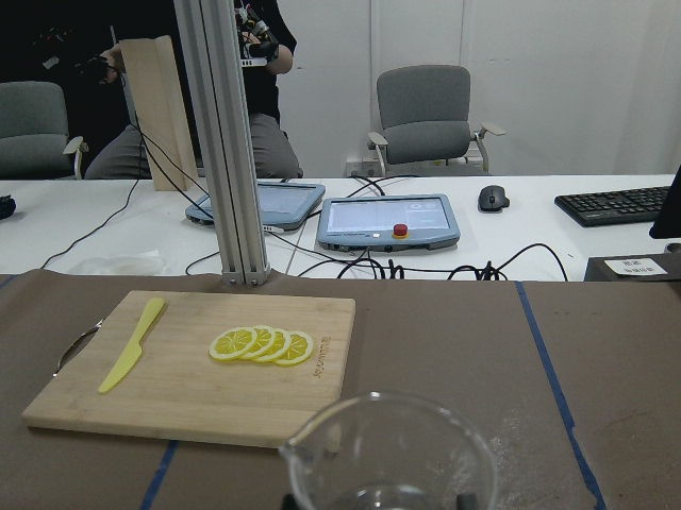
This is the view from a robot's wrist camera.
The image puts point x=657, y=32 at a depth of 220 centimeters.
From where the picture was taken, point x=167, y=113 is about 127 centimeters away.
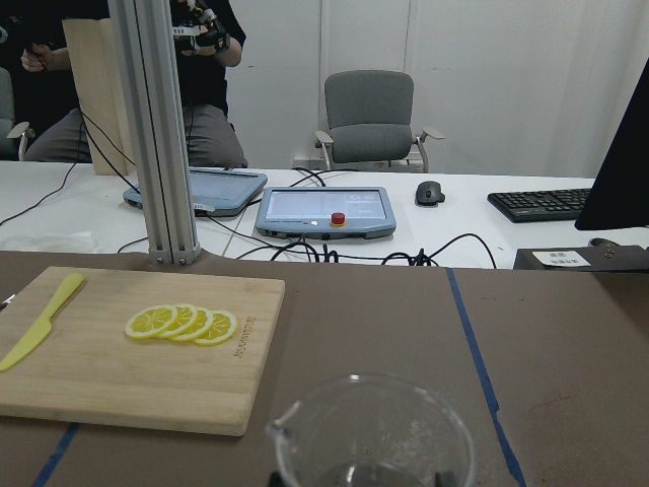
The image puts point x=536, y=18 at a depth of 224 centimeters.
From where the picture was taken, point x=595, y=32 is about 222 centimeters away.
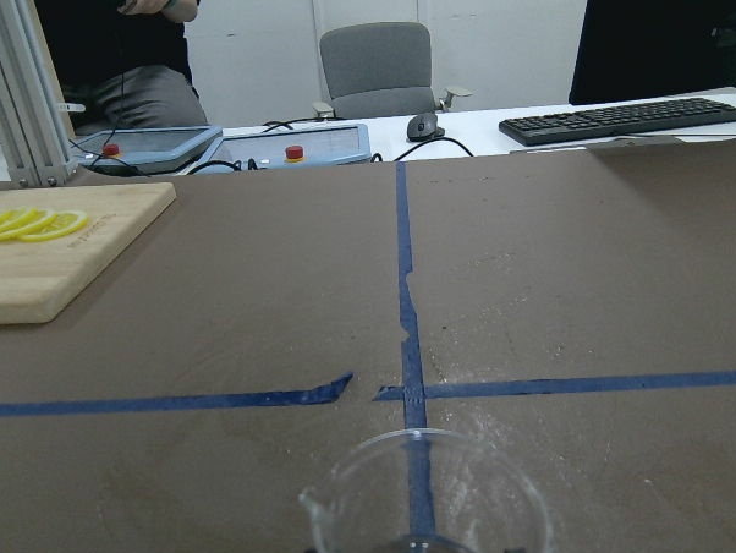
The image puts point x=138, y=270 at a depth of 44 centimeters.
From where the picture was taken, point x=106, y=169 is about 101 centimeters away.
